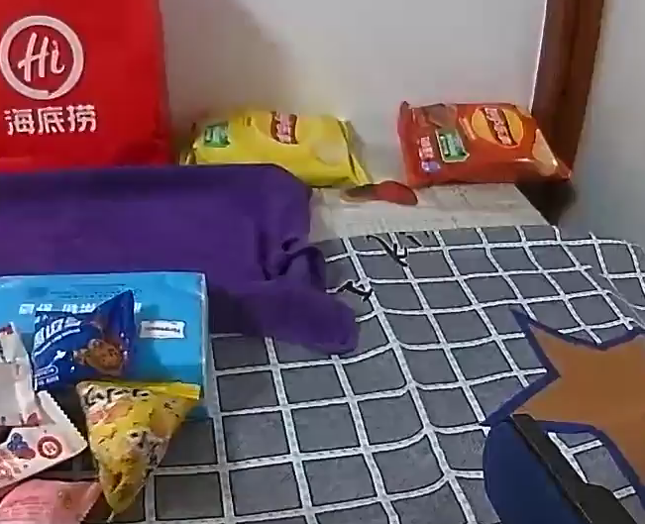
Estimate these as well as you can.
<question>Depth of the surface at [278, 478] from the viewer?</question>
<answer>329 mm</answer>
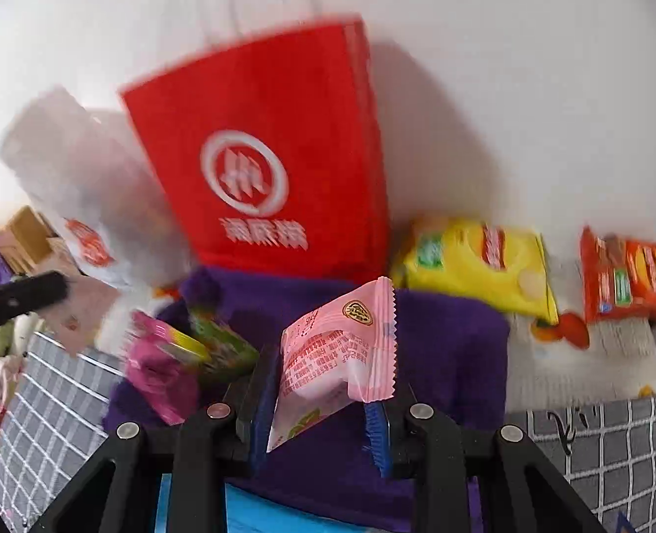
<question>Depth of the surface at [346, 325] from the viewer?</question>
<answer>98 mm</answer>
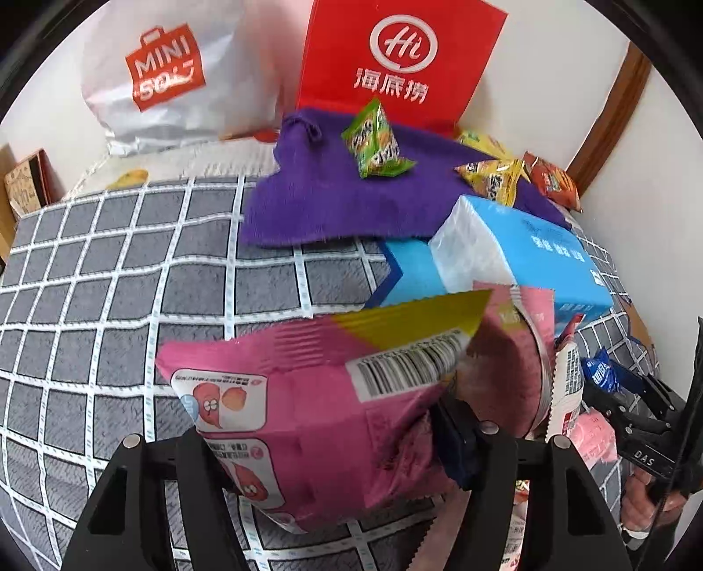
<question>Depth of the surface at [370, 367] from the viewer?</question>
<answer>75 mm</answer>
